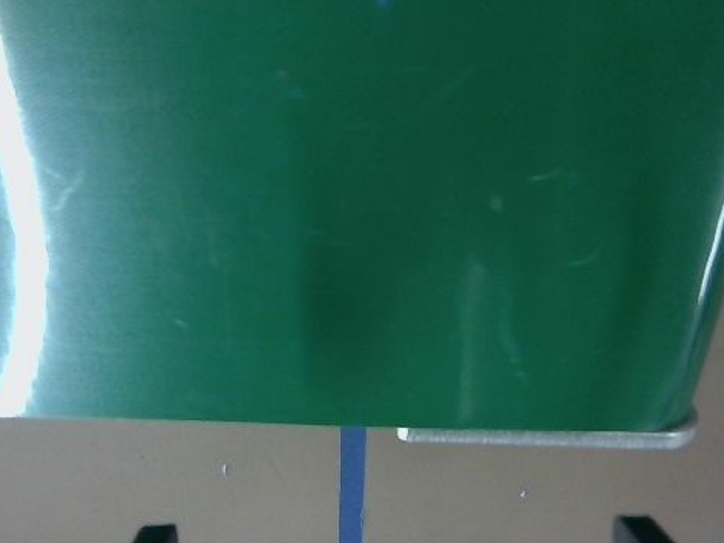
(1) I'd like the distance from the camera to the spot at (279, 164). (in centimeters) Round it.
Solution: 16 centimeters
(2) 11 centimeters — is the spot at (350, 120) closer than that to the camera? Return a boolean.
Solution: false
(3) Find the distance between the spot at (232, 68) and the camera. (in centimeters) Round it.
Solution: 15 centimeters
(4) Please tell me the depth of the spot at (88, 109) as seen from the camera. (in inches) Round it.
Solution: 6 inches
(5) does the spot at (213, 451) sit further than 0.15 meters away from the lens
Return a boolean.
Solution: true
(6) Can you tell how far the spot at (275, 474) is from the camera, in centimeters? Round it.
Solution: 29 centimeters
